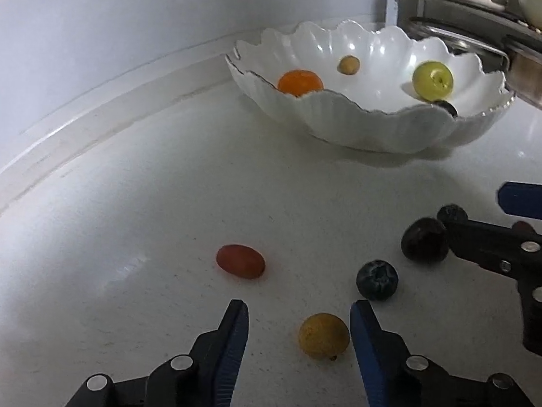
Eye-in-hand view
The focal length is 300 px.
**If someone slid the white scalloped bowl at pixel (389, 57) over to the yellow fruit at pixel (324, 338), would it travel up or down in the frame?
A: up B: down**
B

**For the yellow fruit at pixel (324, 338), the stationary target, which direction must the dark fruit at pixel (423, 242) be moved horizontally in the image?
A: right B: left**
B

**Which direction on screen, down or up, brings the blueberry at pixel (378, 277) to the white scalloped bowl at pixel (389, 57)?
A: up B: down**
A

